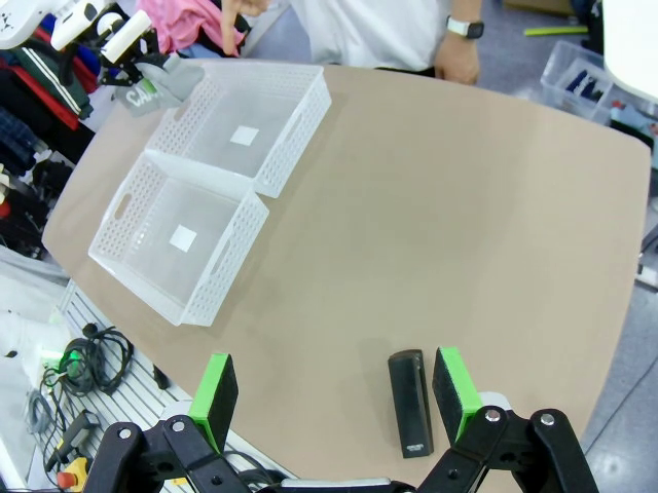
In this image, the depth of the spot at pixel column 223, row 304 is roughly 52.3 cm.
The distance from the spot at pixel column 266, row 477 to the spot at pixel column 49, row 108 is 181.6 cm.
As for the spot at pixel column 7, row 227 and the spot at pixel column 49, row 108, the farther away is the spot at pixel column 7, row 227.
